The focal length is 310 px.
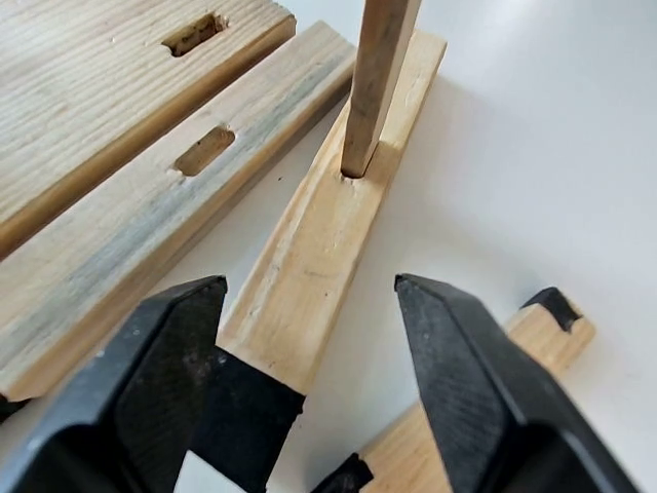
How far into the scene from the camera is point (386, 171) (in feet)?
0.434

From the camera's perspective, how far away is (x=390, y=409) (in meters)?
0.115

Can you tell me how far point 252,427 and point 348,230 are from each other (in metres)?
0.074

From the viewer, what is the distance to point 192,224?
0.116 meters

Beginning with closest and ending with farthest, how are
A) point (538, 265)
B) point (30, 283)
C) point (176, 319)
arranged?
point (176, 319) → point (30, 283) → point (538, 265)

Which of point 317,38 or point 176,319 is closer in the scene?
point 176,319

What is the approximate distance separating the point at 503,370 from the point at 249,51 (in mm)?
167

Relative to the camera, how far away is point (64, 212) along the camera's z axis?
4.33 inches

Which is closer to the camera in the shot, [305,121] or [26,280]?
[26,280]

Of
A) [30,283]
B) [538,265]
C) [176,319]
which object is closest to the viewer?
[176,319]

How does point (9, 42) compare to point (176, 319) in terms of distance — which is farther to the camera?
point (9, 42)

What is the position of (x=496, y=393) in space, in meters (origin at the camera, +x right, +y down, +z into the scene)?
(0.030, 0.022, 0.054)

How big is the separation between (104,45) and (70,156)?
0.062m

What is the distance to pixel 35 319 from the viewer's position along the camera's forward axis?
0.308 ft

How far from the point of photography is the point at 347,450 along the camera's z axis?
109 millimetres

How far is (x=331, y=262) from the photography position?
0.374 feet

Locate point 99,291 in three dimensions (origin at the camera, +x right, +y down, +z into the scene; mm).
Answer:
(-71, 8, 99)

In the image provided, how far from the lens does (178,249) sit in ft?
0.385

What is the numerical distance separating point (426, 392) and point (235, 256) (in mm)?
91

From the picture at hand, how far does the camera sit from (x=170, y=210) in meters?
0.112

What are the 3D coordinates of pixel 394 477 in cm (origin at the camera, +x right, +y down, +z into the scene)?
(2.2, 6.5, 9.6)

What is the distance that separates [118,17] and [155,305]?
15.5 cm

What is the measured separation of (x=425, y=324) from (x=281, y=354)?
0.153 ft
